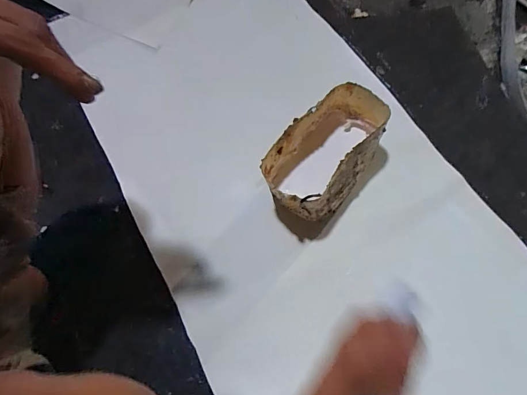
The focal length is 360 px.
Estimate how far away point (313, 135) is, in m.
0.500
